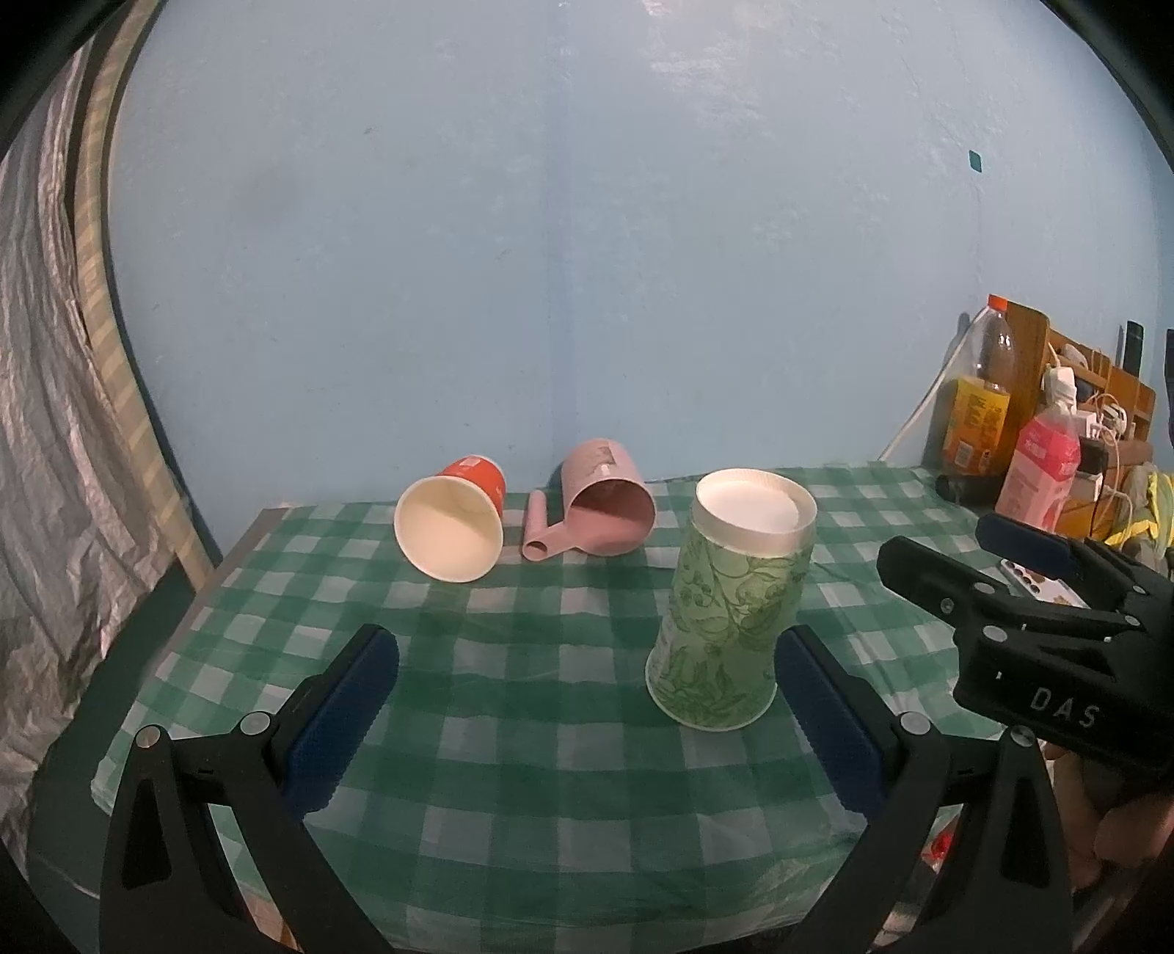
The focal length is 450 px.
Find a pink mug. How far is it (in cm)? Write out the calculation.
Position in the image: (609, 508)
Endpoints: (583, 443), (590, 553)
Apparent span = √((590 - 583)² + (553 - 443)²) = 110 px
Real span ≈ 10.0 cm
Depth = focal length · real span / apparent span = 450 · 10.0 / 110 = 40.9 cm
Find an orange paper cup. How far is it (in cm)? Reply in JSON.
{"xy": [446, 521], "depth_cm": 36.9}
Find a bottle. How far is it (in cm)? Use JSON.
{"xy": [968, 425], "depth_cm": 43.2}
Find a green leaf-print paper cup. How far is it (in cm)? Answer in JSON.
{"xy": [743, 561], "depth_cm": 18.3}
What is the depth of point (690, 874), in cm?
15.3
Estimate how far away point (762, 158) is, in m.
0.331
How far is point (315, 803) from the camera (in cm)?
5.7
